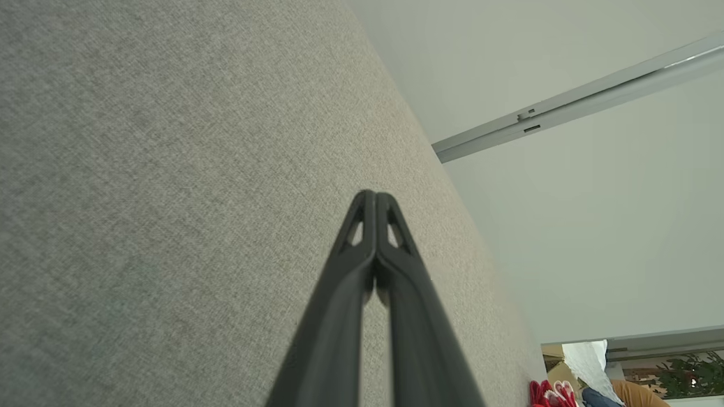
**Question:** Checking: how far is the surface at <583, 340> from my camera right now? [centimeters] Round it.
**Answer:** 116

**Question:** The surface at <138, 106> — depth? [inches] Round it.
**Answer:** 5

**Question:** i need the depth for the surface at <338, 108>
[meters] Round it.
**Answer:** 0.26

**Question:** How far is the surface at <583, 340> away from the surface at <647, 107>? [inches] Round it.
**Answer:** 34

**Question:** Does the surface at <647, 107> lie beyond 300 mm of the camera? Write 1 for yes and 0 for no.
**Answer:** 1

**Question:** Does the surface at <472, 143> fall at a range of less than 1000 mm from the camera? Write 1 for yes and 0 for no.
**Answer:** 1

